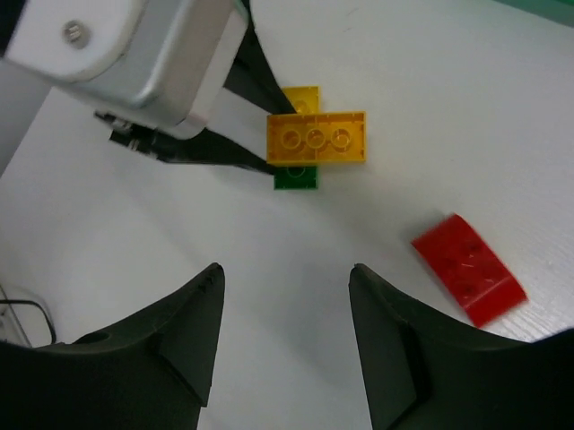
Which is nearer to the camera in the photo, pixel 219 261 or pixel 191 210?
pixel 219 261

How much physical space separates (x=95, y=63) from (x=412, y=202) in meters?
0.217

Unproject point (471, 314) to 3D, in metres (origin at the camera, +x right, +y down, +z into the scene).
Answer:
(0.106, 0.057, 0.206)

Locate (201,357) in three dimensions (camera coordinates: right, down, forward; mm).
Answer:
(-28, 43, 107)

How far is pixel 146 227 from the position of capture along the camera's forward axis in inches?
13.98

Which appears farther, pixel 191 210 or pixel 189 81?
pixel 191 210

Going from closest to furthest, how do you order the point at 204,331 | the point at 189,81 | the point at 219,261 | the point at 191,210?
the point at 189,81 < the point at 204,331 < the point at 219,261 < the point at 191,210

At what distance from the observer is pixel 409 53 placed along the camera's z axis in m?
0.268

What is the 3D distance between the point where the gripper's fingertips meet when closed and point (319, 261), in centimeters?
12.5

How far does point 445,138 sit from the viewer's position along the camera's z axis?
0.247 metres

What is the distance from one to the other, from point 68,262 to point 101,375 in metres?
0.416

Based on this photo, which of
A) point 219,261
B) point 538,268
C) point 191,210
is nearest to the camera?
point 538,268

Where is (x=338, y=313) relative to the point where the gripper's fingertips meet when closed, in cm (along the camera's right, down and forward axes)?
(3.6, 4.7, 10.9)

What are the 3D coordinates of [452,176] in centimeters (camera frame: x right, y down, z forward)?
(11.0, -2.8, 24.1)

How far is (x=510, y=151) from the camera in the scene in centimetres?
22.8

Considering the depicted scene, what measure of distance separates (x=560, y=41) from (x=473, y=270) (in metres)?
0.161

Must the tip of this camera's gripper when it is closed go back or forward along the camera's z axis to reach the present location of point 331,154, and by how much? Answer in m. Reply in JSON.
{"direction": "forward", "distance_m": 0.082}

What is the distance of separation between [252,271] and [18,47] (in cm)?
23.0

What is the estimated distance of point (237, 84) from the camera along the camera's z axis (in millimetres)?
218

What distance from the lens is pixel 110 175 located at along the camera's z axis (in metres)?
0.393

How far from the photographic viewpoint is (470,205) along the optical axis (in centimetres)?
23.3

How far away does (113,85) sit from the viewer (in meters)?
0.078

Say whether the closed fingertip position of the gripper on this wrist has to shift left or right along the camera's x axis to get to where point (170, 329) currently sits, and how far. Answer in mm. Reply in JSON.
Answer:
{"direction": "left", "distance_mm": 26}

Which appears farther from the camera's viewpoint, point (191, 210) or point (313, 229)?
point (191, 210)

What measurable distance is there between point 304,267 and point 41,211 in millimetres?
366

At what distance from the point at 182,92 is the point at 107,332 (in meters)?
0.058

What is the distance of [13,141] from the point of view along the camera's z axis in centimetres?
56.5
